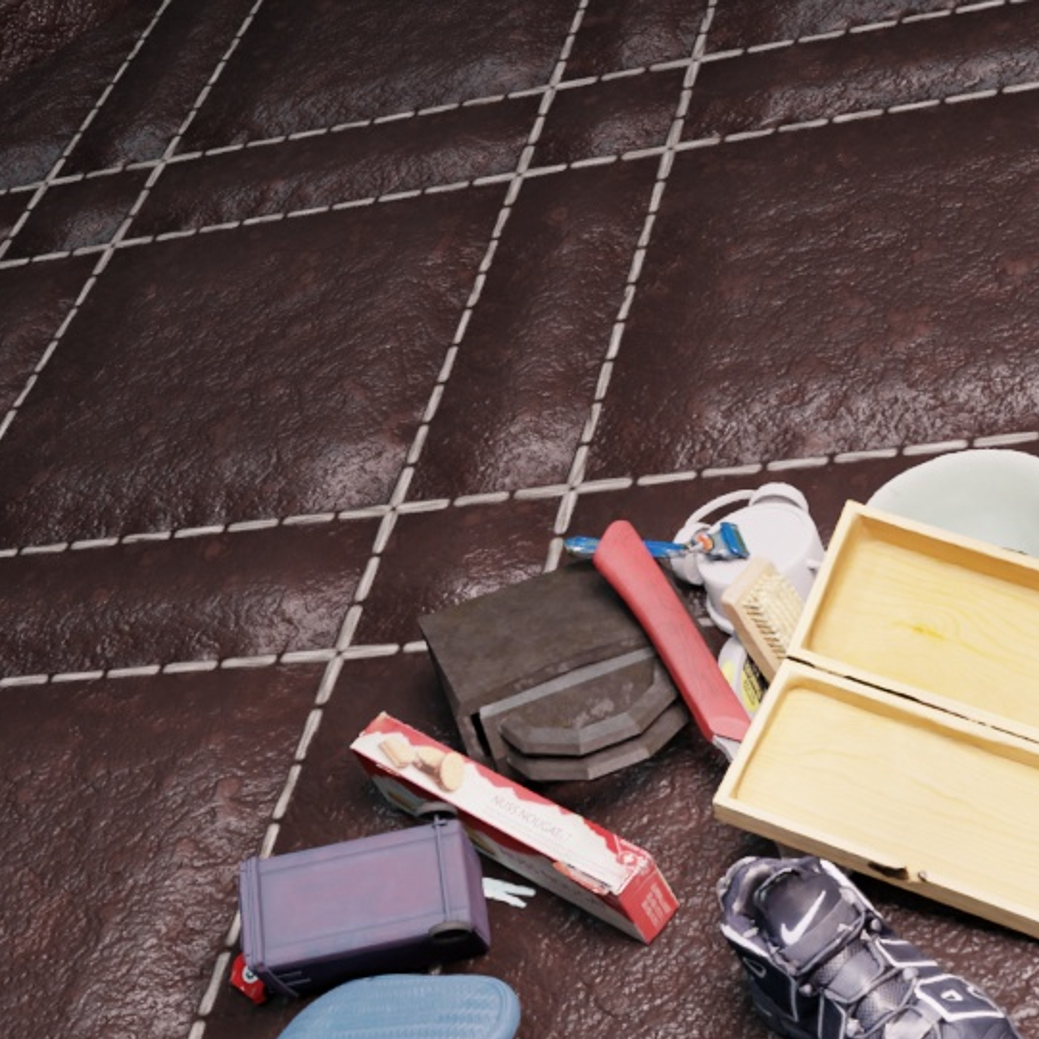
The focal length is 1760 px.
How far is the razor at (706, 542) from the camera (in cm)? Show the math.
Edges: (562, 541), (745, 541)
Real size parallel to the image plane ≈ 13.9 cm
Apparent size = 745 - 562 = 183 px
Distance = focal length * real size / apparent size = 1760 * 13.9 / 183 = 133.7 cm
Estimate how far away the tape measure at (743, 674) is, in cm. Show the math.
Edges: (721, 645), (762, 701)
Real size parallel to the image plane ≈ 5.1 cm
Apparent size = sqrt((762 - 721)^2 + (701 - 645)^2) = 69 px
Distance = focal length * real size / apparent size = 1760 * 5.1 / 69 = 130.1 cm
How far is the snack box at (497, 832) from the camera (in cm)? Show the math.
Edges: (355, 739), (675, 912)
Real size parallel to the image plane ≈ 26.0 cm
Apparent size = sqrt((675 - 355)^2 + (912 - 739)^2) = 364 px
Distance = focal length * real size / apparent size = 1760 * 26.0 / 364 = 125.7 cm
